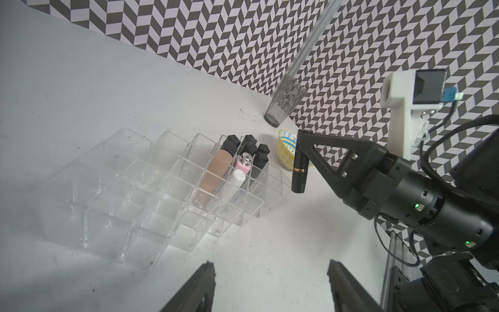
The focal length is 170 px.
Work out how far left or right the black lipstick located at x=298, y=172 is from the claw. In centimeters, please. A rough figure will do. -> About 4cm right.
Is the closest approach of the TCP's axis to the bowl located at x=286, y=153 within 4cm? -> nope
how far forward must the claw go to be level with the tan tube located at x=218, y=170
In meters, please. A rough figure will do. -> About 0.13m along the axis.
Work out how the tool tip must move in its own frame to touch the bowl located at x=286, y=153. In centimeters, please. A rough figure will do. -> Shift 5cm right, 7cm down and 32cm forward.
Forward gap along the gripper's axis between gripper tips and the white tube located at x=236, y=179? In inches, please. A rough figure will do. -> The white tube located at x=236, y=179: 5in.
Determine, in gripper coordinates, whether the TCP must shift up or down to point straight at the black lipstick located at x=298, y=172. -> You'd move down.
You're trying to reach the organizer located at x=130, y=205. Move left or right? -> Left, no doubt.
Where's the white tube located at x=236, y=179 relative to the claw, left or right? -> Hmm, left.
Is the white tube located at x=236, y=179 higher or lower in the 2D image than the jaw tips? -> The white tube located at x=236, y=179 is higher in the 2D image.
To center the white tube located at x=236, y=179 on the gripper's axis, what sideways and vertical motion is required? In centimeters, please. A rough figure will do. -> It's 4cm left and 3cm down.
